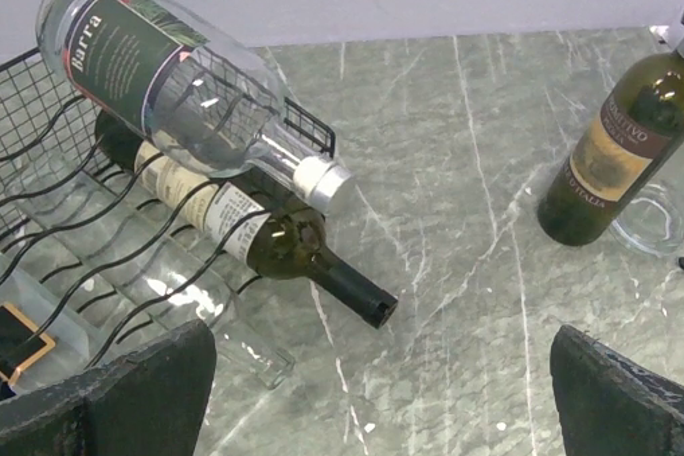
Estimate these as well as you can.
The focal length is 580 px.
(1) Which way could the wine bottle at pixel <143, 55> slide in the image and risk hitting the dark bottle at pixel <653, 112>, right or left? Return JSON.
Solution: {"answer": "right"}
(2) If I put my fingers on the right side of the dark bottle at pixel <653, 112>, from the camera's view, are they between the dark bottle at pixel <653, 112> and the wine bottle at pixel <143, 55>? Return JSON.
Solution: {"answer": "no"}
